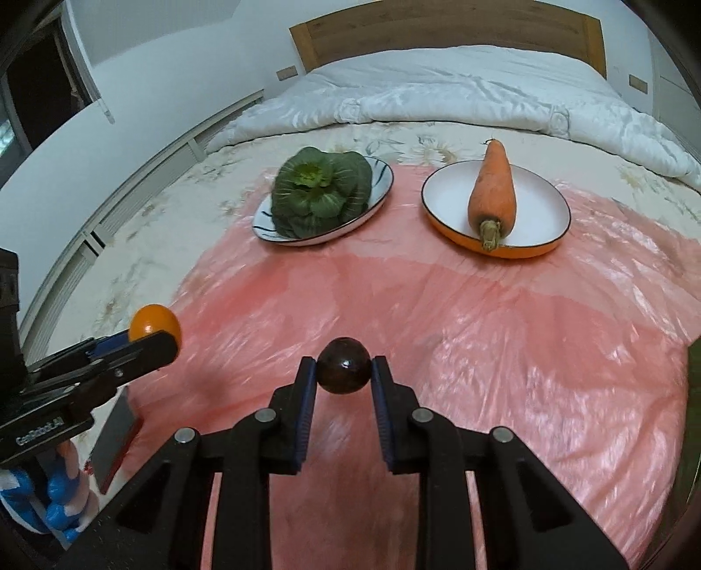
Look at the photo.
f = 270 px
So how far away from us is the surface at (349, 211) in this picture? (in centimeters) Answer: 27.6 cm
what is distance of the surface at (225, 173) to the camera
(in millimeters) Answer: 585 mm
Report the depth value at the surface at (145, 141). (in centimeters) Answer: 97.0 cm
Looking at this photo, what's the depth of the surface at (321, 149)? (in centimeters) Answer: 49.7 cm
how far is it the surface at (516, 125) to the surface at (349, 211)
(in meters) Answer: 0.428 m
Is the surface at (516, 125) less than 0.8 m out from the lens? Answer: Yes
